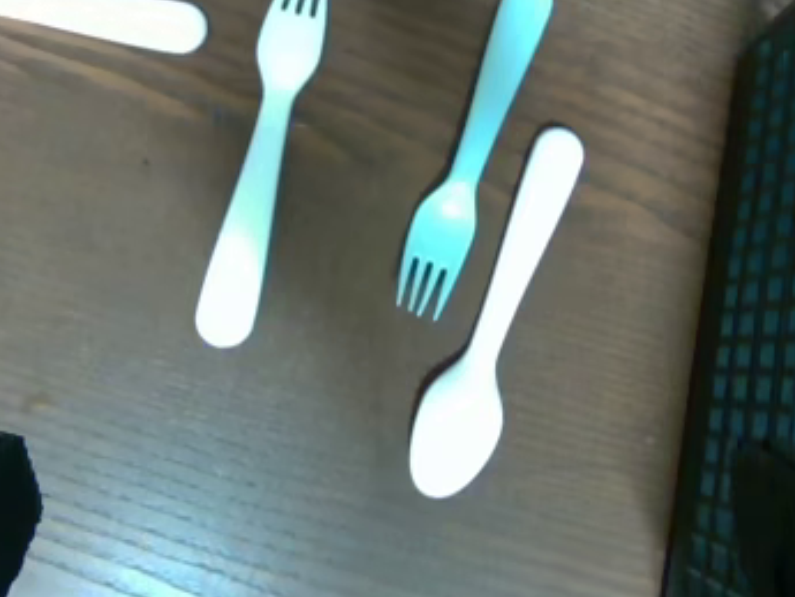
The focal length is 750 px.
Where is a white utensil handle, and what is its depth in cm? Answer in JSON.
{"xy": [556, 162], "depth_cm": 32.0}
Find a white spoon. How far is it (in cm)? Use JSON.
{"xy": [457, 416], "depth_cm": 29.3}
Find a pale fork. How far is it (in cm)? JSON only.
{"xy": [293, 28], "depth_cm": 31.4}
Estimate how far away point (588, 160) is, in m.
0.327
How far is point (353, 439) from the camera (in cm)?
29.2
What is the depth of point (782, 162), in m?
0.283
